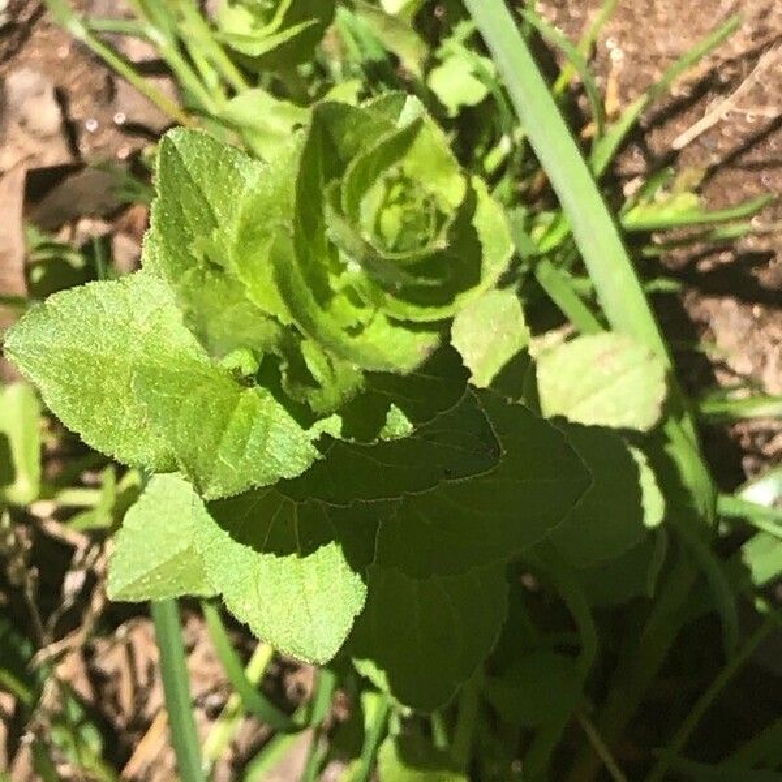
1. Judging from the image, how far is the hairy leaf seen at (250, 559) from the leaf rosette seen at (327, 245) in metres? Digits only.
0.035
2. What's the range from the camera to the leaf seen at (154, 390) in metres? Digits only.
0.152
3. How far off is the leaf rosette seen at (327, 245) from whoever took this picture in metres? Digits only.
0.147
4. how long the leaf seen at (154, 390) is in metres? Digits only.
0.027
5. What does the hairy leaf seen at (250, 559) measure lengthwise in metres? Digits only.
0.022
